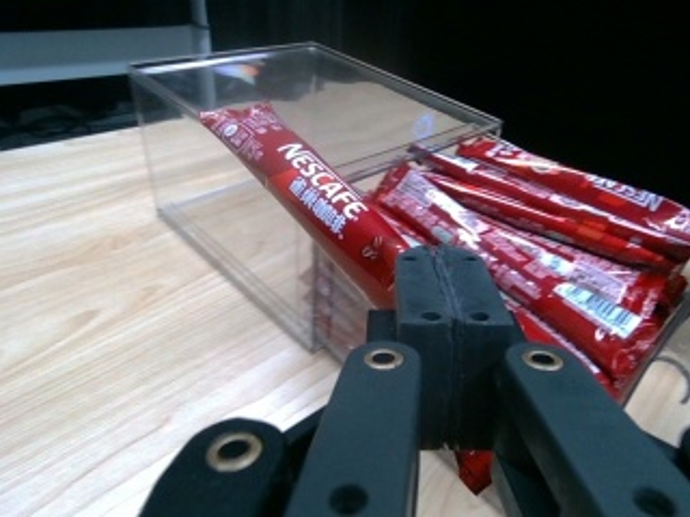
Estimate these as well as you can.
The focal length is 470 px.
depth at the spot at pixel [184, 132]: 11.1 in
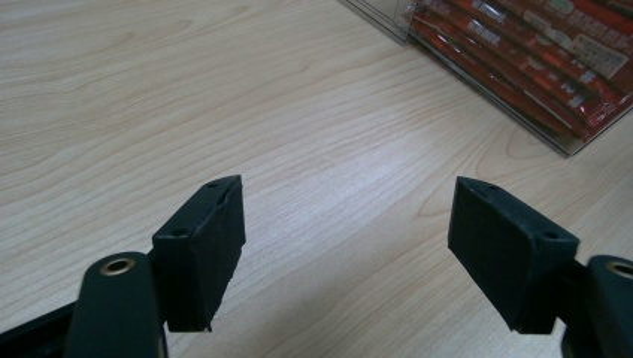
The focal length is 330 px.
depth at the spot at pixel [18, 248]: 5.4 in
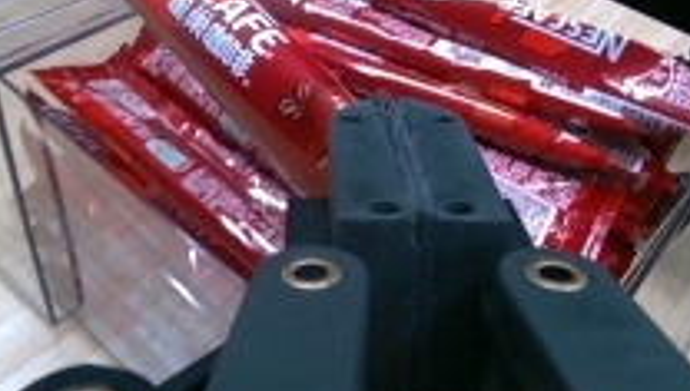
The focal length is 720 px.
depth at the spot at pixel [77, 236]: 7.8 in
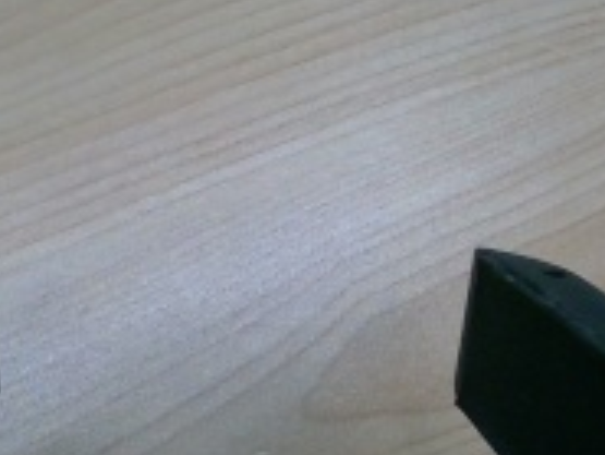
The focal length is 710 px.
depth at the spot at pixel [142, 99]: 6.3 in
